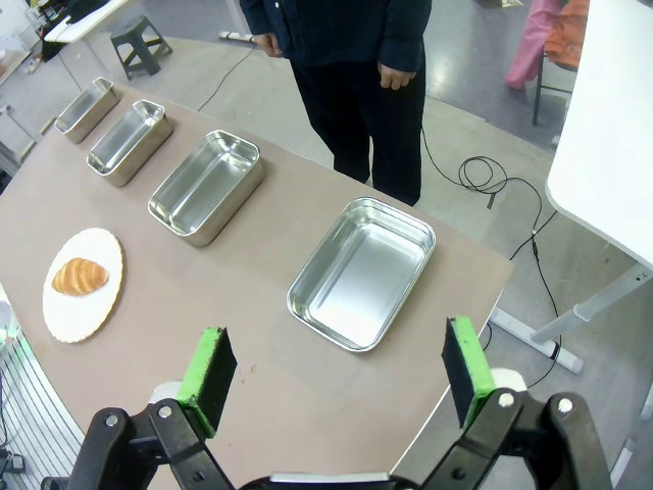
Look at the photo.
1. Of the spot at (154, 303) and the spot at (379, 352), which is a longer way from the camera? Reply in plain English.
My answer is the spot at (154, 303).
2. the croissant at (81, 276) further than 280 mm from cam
yes
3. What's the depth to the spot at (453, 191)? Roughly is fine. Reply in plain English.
1552 mm or so.
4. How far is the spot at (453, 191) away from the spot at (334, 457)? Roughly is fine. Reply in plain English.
That's roughly 1377 mm.
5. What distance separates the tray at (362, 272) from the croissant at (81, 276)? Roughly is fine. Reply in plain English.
About 476 mm.
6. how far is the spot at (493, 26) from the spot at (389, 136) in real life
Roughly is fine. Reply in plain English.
Just about 1845 mm.
